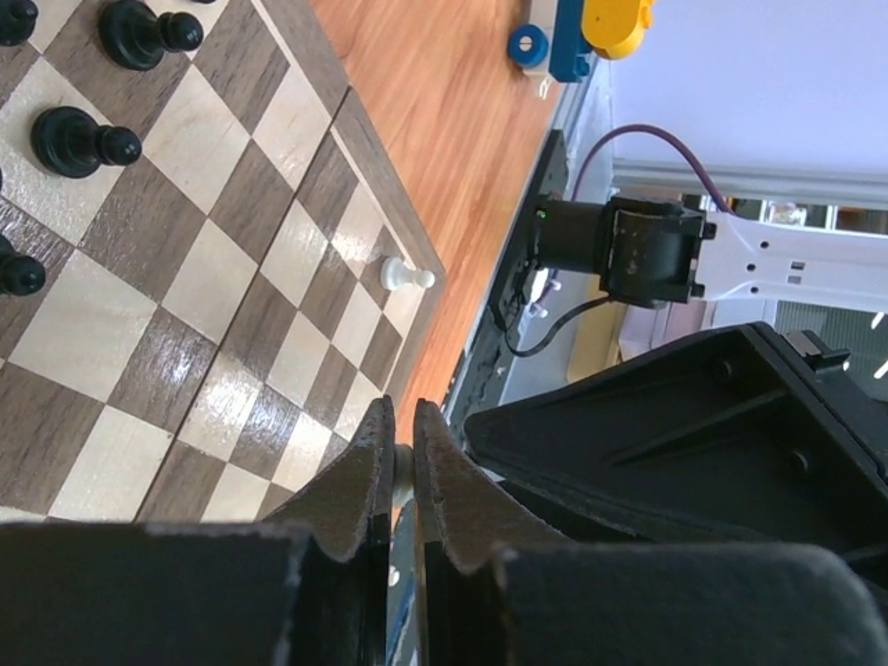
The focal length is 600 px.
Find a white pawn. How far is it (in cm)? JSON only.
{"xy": [397, 276], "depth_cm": 28.1}
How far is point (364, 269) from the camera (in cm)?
26.6
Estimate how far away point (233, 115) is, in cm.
18.2
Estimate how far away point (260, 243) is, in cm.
20.2
